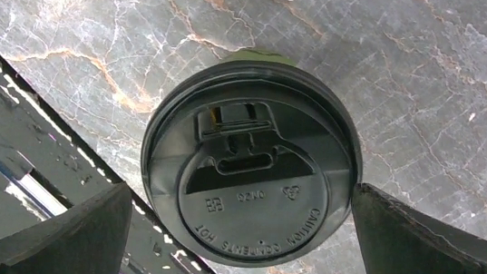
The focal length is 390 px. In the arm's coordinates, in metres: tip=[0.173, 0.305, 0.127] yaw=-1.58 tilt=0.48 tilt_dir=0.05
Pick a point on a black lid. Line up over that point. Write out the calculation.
Black lid: at (253, 152)
Going straight down, the gripper lands at: (240, 187)
Offset right in the image: about 0.004 m
Offset up in the image: about 0.015 m
Image right, in the arm's axes = (cos(yaw), sin(yaw)) = (cos(-1.58), sin(-1.58)) = (-0.009, -1.000)
Image up, in the arm's axes = (-sin(yaw), cos(yaw)) = (1.000, -0.009)
Move = offset right * image right + offset up * image up = 0.004 * (-0.009, -1.000) + 0.015 * (1.000, -0.009) = (0.015, -0.004) m
Target = tip + move = (0.173, 0.305) + (0.015, -0.004) = (0.188, 0.301) m
Length of the move = sqrt(0.015^2 + (-0.004)^2) = 0.016 m
Lined up to begin with (within 0.02 m)? 0.016 < 0.02, so yes
